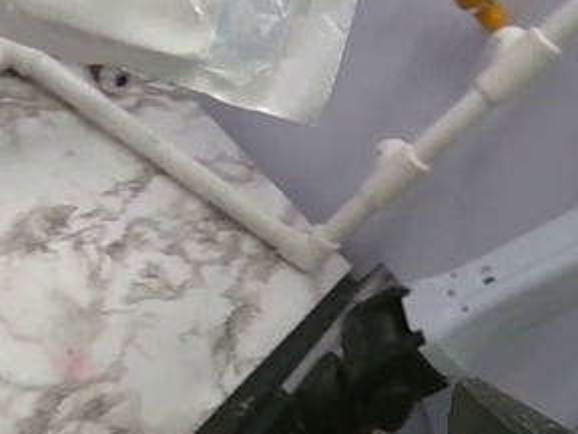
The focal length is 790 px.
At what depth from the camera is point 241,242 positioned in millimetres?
807

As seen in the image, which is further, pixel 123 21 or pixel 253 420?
pixel 253 420

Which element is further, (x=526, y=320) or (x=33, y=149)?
(x=33, y=149)

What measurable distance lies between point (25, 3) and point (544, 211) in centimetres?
75.2

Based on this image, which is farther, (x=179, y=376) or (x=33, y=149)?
(x=33, y=149)

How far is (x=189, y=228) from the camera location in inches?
30.01

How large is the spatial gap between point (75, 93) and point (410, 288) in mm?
372

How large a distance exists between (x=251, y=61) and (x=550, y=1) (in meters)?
0.65

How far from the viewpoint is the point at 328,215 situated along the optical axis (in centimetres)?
94.8

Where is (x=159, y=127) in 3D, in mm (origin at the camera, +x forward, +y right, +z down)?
(849, -139, -94)

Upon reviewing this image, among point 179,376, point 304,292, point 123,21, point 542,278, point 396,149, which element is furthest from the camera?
point 304,292

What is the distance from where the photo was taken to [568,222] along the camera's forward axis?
554 millimetres

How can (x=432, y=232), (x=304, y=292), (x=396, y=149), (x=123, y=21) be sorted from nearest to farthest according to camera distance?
(x=123, y=21) < (x=396, y=149) < (x=304, y=292) < (x=432, y=232)

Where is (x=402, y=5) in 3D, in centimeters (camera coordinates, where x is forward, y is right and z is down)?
(84.6, 11.6, -21.7)

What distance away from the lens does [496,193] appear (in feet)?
2.85

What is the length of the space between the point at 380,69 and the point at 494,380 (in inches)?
15.23

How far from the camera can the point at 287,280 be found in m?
0.82

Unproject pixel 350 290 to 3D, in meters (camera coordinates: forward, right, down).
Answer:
(0.886, 0.068, 0.083)

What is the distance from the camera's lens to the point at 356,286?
901 mm

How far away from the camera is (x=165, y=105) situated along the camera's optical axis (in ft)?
2.91

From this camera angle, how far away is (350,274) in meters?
0.96

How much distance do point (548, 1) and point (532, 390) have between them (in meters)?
0.43

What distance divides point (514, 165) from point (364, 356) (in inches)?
13.66
